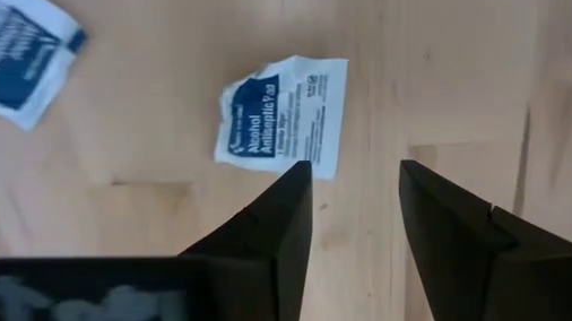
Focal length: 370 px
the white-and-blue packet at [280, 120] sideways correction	Left: 29 mm
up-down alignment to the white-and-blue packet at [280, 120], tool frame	Up: 8 mm
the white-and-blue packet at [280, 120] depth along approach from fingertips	30 mm
